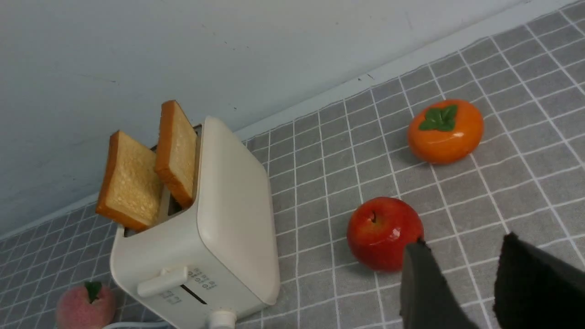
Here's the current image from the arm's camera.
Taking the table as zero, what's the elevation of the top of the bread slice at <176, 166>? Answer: 217 mm
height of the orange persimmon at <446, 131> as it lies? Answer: 60 mm
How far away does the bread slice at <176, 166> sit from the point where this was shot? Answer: 417 mm
